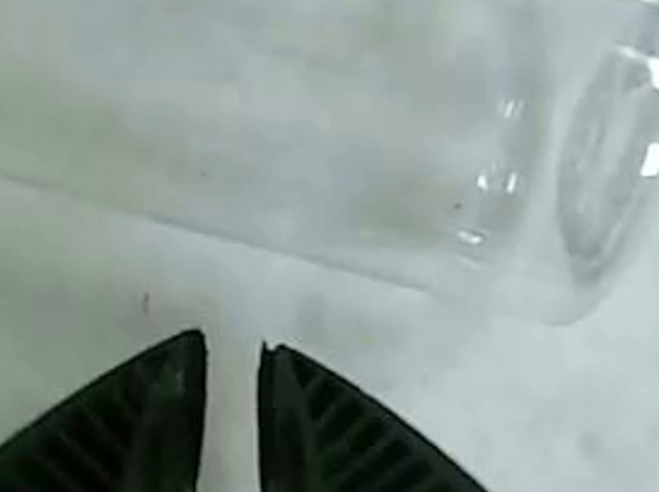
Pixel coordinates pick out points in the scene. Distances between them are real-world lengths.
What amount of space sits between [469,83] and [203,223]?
3.8 centimetres

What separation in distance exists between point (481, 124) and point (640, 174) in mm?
22

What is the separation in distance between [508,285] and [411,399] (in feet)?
0.063

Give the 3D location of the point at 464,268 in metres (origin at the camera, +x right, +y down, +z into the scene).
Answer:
(0.017, 0.003, 0.140)

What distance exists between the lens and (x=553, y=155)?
0.462 feet

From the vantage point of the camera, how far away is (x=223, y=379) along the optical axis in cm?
13.8

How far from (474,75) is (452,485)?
55 millimetres

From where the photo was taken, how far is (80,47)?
0.449 ft

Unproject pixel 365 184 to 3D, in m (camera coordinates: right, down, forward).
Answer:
(0.005, -0.008, 0.139)

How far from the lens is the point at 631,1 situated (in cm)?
14.3

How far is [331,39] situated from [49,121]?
1.47 inches

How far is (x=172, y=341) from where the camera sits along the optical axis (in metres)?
0.129

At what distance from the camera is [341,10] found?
0.457ft

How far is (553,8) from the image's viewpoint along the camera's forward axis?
0.142 m

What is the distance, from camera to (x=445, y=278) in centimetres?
14.0

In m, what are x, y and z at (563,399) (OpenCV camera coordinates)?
(0.030, 0.020, 0.140)

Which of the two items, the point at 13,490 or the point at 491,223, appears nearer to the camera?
the point at 13,490

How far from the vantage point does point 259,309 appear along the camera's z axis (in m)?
0.138

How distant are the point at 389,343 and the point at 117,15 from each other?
0.054m

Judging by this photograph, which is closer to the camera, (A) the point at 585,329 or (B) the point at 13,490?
(B) the point at 13,490
